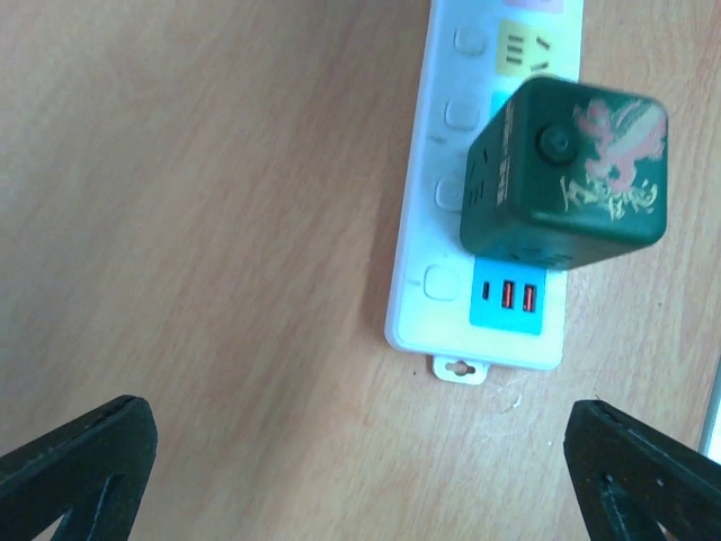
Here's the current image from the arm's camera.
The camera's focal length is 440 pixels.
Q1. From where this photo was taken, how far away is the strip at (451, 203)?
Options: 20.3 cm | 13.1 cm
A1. 20.3 cm

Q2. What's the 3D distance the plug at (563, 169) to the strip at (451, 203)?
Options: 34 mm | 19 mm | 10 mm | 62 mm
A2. 62 mm

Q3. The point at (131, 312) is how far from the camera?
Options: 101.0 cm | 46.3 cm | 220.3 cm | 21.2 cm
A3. 21.2 cm

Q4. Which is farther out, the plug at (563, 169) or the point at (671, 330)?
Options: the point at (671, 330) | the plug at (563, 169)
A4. the point at (671, 330)

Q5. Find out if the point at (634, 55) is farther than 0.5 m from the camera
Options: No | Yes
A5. No

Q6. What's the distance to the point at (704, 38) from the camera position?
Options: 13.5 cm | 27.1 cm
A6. 27.1 cm

